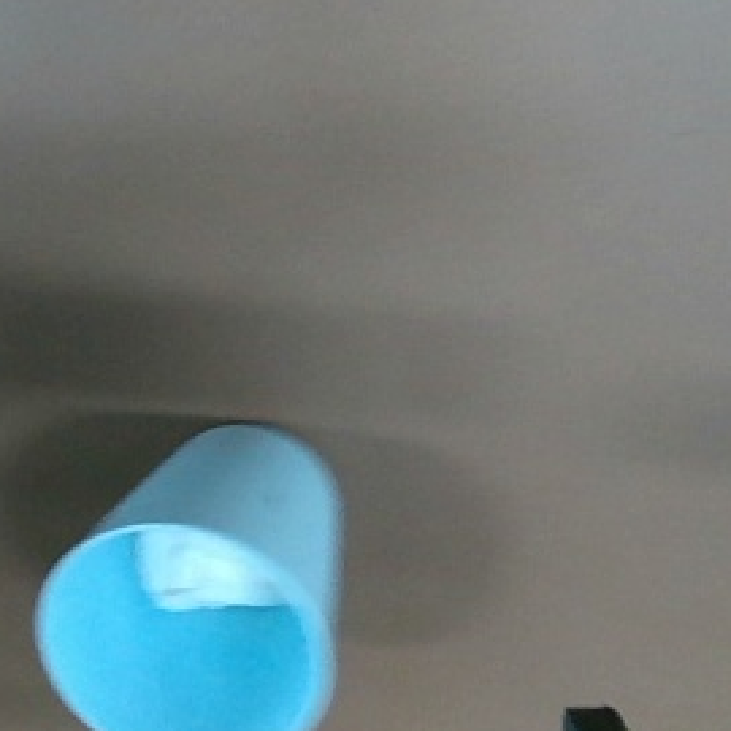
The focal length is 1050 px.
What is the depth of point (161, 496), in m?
0.28
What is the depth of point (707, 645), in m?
0.34
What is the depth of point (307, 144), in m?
0.30
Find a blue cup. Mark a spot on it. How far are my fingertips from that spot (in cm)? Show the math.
Where the fingertips would meet: at (259, 724), depth ≈ 16.4 cm
Blue cup: at (188, 621), depth ≈ 31.6 cm
Ahead = object depth - fingertip depth = 31.6 - 16.4 = 15.2 cm
Right of the fingertips ≈ -3.2 cm
Down from the fingertips ≈ 2.4 cm
Distance = sqrt(ahead^2 + right^2 + down^2) = sqrt(15.2^2 + (-3.2)^2 + 2.4^2) = 15.7 cm
